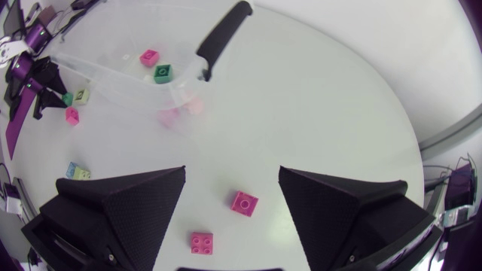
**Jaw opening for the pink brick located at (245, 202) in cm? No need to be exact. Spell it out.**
Three centimetres.

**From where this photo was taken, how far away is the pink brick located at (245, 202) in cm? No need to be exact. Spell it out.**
Twenty-three centimetres.

